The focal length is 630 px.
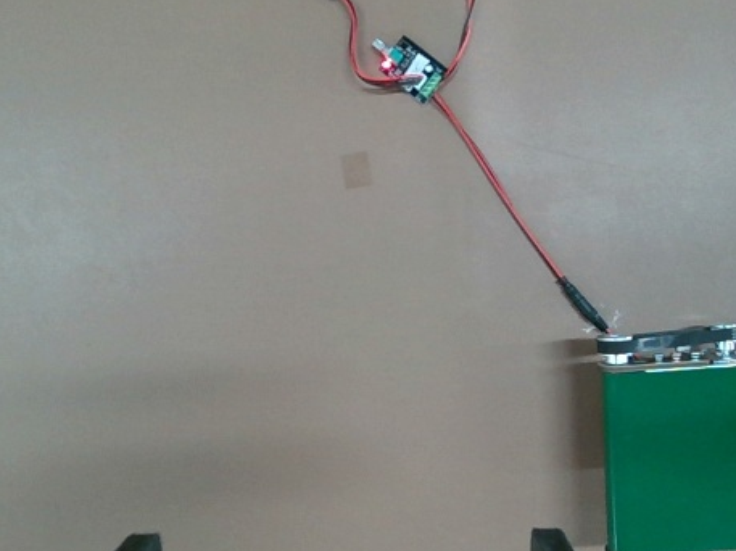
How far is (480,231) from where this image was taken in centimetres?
54.2

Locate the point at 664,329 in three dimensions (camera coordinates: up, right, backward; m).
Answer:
(-0.047, 0.260, -0.536)

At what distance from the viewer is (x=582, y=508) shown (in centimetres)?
54.3

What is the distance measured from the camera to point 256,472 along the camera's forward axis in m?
0.556

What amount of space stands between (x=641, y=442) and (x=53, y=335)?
0.508 metres

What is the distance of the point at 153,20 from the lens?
55.1 cm

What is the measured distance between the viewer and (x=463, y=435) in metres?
0.547

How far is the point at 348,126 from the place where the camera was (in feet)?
1.790

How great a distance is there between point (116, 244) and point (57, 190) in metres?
0.069

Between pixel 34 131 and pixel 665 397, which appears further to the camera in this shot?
pixel 34 131

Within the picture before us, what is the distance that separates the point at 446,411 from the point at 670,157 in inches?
11.56

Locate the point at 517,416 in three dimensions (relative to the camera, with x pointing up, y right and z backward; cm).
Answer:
(-12.5, 13.3, -54.4)

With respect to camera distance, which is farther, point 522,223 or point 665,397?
point 522,223

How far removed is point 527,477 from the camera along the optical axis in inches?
21.43

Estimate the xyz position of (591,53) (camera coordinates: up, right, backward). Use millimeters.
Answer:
(188, 191, -534)

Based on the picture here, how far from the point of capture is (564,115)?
53.6 centimetres

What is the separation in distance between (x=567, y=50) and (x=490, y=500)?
1.305ft

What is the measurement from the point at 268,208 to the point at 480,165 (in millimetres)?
188

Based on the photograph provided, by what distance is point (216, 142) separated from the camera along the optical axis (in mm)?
552

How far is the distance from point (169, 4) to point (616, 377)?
483 millimetres

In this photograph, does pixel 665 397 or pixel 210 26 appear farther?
pixel 210 26
